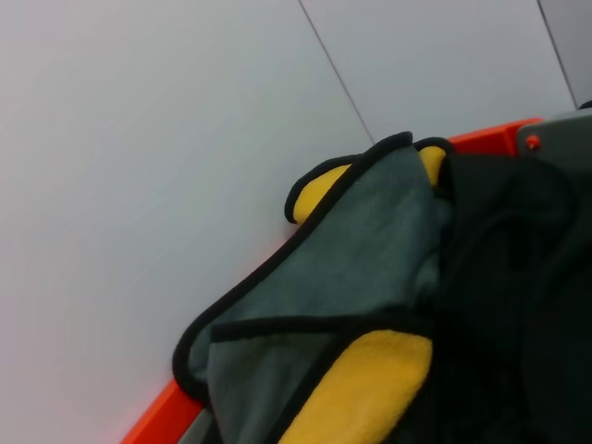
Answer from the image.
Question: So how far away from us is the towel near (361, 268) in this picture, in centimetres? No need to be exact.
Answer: 32 cm

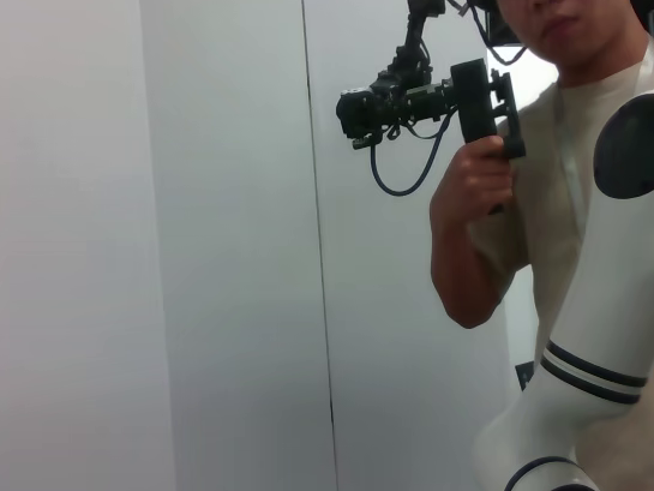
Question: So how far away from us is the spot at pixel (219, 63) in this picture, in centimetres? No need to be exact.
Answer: 146 cm

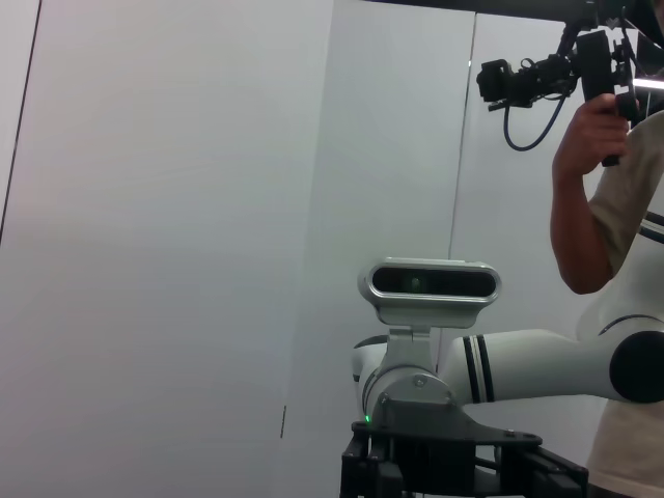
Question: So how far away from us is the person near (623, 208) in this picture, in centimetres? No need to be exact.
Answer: 99 cm

